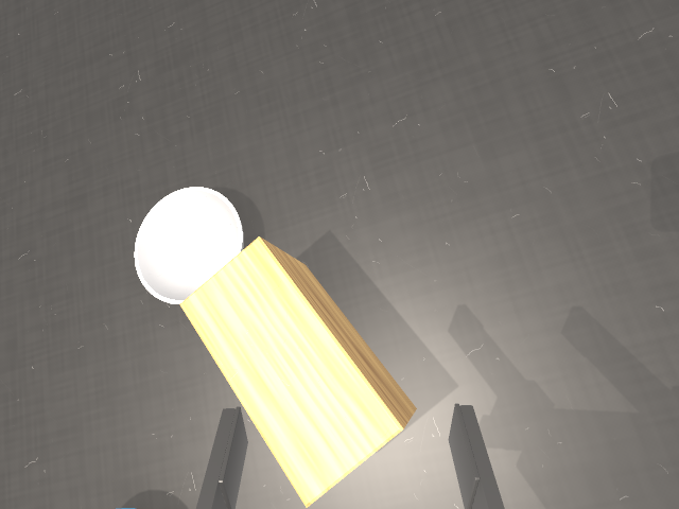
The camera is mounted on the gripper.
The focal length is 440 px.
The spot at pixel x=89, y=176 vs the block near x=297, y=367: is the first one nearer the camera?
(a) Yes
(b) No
b
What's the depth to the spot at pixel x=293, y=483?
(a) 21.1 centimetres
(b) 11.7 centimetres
a
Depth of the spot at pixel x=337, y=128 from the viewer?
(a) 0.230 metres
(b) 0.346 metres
b
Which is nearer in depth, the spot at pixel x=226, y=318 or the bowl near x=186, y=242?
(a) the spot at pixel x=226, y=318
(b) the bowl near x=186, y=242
a
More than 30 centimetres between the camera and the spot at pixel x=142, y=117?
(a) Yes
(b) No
a
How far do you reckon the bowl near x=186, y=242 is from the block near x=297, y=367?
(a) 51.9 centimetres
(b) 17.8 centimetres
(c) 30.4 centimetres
b
